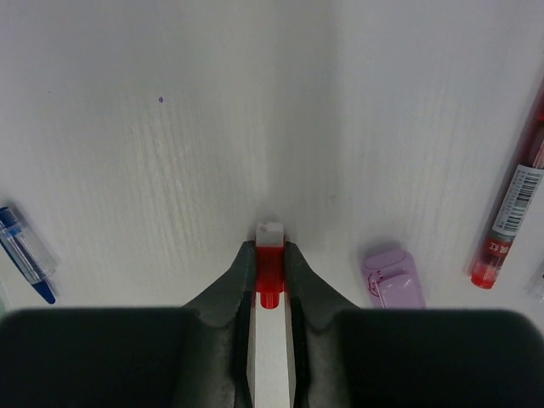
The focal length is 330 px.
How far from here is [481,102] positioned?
0.13 metres

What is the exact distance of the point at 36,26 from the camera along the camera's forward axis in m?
0.12

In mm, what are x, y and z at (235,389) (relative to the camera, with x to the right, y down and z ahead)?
(-8, 37, 67)

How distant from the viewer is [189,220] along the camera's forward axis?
0.14 metres

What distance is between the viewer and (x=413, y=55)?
0.12 m

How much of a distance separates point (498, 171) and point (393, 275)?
61 mm

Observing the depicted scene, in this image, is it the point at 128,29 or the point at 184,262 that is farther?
the point at 184,262

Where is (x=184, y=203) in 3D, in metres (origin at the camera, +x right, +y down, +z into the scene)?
(-0.038, -0.002, 0.142)

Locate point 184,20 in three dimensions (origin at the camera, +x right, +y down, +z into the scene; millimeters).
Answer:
(-32, -65, 115)

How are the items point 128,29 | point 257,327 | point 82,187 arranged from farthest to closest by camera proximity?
point 257,327
point 82,187
point 128,29

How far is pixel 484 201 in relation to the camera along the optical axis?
14.2 centimetres

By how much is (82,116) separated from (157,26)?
4.5 centimetres

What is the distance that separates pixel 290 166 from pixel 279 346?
3.84 inches

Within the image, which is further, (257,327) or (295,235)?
(257,327)

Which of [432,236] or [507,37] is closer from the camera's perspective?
[507,37]

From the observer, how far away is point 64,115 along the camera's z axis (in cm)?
12.7

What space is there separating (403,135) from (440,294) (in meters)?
0.08

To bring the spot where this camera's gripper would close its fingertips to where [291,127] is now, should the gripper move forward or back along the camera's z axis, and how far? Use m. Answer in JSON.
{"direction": "back", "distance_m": 0.020}

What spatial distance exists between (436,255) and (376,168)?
53 mm

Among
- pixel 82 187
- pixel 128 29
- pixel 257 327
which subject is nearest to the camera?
pixel 128 29

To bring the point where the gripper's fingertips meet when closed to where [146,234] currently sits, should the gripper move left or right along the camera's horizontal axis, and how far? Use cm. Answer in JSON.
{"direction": "left", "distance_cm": 5.5}

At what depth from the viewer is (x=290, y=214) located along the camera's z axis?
0.14 metres

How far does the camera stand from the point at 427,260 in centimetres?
15.4

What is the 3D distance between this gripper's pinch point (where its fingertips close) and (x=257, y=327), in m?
0.05

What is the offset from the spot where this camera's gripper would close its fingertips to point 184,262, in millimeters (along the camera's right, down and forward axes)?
(-40, 6, 4)

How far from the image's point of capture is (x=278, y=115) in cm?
12.7

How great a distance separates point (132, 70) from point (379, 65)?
90 mm
